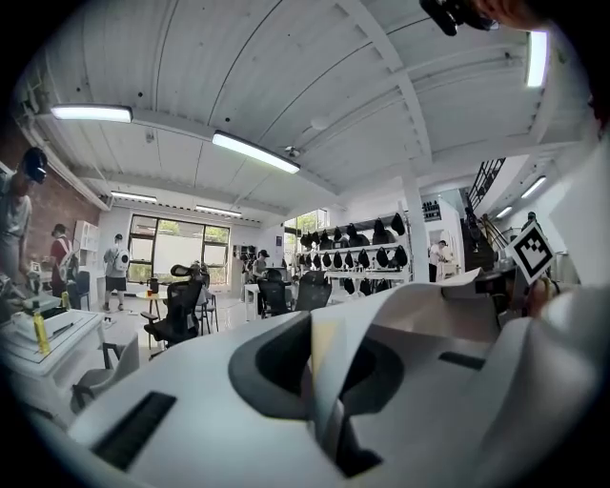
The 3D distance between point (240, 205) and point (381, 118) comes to 341 cm.
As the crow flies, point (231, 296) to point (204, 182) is 321 cm.
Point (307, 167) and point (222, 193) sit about 218 cm from each other.
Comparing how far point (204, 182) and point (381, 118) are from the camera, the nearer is point (381, 118).
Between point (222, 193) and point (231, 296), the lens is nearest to point (222, 193).
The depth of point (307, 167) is 238 cm.
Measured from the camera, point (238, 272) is 412 cm away.
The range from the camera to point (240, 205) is 343 cm.
